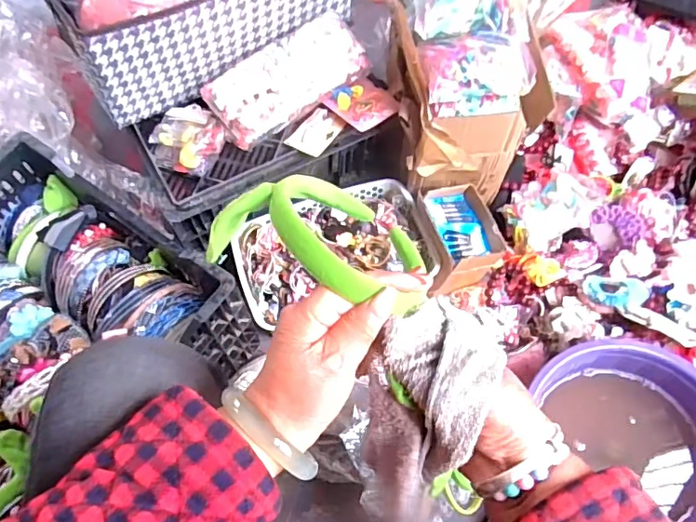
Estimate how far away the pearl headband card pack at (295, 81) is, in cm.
75.9
